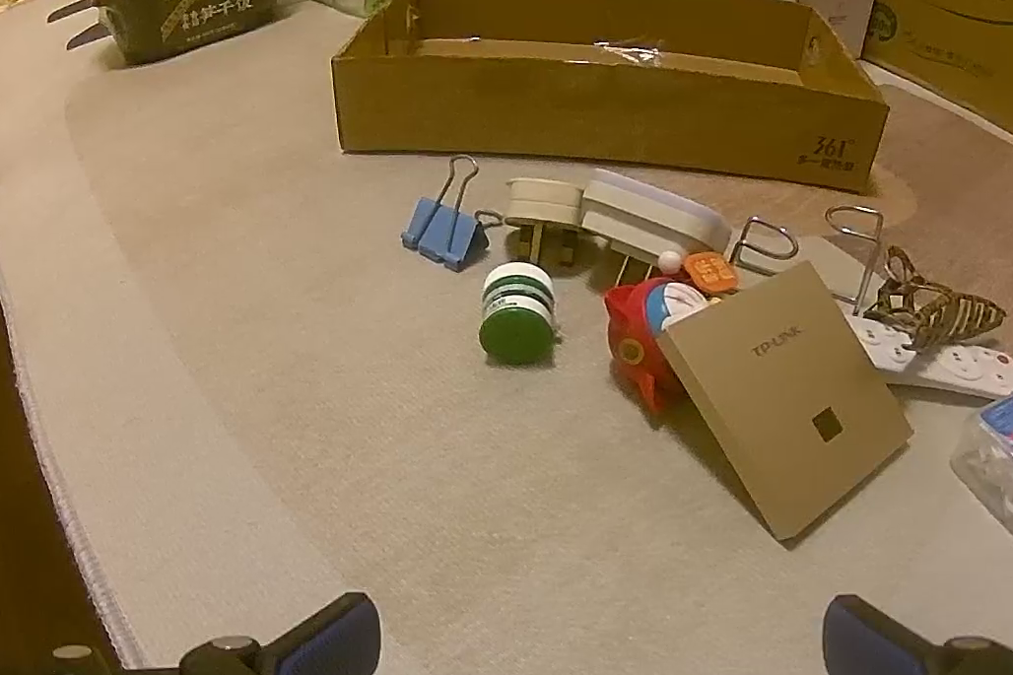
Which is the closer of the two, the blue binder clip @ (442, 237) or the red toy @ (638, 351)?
the red toy
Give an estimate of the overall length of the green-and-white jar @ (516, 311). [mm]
44 millimeters
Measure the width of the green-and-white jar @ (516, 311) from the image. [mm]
30 millimeters
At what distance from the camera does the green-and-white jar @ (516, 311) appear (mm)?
287 millimeters
